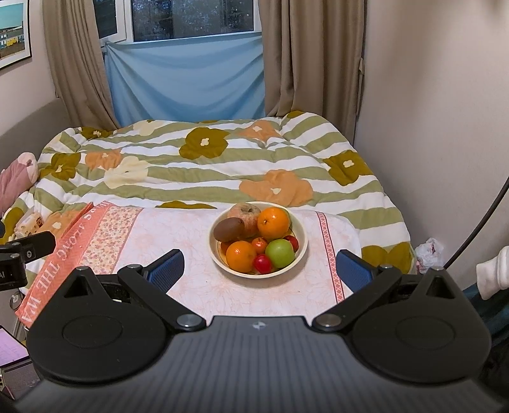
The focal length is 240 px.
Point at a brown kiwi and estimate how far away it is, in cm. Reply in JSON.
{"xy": [228, 230], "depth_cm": 41.9}
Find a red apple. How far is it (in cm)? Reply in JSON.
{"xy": [248, 213], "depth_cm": 46.4}
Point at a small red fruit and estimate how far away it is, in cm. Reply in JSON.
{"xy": [262, 263], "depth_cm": 40.3}
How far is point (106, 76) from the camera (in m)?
1.262
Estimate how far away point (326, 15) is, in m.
1.055
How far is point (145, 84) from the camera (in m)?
1.431
